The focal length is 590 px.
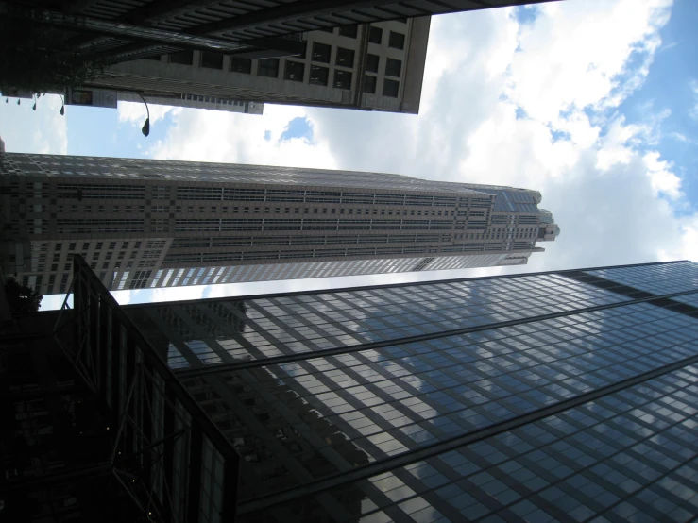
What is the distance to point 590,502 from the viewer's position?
37.0m

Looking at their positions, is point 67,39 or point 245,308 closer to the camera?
point 67,39

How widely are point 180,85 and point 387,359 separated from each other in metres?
48.4

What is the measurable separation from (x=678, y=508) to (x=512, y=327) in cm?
3636

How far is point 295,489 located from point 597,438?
87.8 ft

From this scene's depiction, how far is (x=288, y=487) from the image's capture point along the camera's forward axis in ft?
109

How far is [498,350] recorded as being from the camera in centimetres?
6438

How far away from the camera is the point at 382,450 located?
39.0 m

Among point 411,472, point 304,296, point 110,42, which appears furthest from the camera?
point 304,296

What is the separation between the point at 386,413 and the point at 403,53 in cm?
4928

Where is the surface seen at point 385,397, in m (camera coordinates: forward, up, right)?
(47.31, -10.99, 2.97)

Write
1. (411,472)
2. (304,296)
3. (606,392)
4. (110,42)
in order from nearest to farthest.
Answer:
(411,472), (110,42), (606,392), (304,296)

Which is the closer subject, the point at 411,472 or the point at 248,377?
the point at 411,472

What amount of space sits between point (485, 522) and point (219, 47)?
4054cm

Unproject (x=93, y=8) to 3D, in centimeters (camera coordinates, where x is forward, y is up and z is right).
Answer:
(3469, 1492, -1506)

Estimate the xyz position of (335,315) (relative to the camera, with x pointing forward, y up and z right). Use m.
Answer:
(65.62, -6.07, -1.48)

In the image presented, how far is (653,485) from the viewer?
40.6 m

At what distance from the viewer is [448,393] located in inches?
2004

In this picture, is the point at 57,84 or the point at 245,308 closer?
the point at 57,84

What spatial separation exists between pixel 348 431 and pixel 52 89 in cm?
3279

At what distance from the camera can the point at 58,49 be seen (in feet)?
122

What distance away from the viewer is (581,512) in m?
35.8

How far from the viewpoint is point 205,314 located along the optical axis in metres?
57.2
